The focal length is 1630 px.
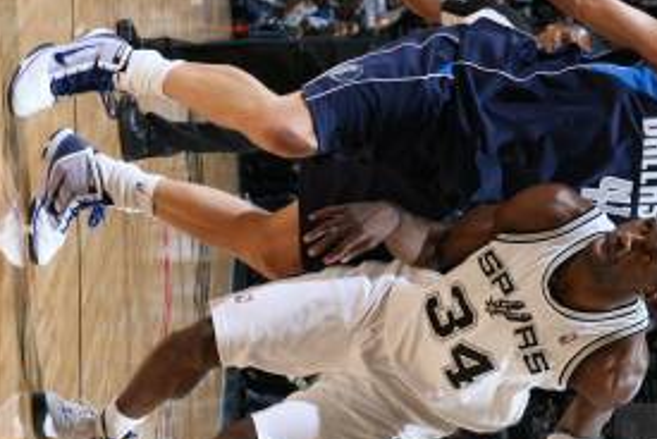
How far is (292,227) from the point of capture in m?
4.73

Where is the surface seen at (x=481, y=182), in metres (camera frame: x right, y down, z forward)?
(0.46, -0.11, 4.90)

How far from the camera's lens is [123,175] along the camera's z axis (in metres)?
4.67

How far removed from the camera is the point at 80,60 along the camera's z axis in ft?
14.6

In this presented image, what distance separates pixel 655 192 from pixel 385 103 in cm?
85

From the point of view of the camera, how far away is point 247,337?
4.48m

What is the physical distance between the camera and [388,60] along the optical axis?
15.9 feet

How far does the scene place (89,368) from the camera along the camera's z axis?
5.32m

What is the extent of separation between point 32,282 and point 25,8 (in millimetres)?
764

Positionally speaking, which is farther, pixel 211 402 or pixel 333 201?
pixel 211 402

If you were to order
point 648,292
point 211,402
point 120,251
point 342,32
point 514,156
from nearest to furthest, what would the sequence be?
1. point 648,292
2. point 514,156
3. point 120,251
4. point 211,402
5. point 342,32

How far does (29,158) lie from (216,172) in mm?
4649

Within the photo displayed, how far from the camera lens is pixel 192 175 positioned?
7.95 metres

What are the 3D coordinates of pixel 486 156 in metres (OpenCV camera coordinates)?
(0.47, -0.19, 4.86)

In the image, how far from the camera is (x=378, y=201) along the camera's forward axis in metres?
4.57

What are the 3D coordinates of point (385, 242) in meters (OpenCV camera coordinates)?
(0.16, 0.06, 4.43)

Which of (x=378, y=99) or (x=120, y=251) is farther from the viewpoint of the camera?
(x=120, y=251)

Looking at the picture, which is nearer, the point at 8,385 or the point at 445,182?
the point at 8,385

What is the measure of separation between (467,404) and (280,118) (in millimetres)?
951

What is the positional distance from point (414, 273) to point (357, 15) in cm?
649

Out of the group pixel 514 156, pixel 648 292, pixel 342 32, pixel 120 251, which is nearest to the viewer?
pixel 648 292

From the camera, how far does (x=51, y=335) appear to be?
4.82m

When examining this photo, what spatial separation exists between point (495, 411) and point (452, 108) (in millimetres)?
915
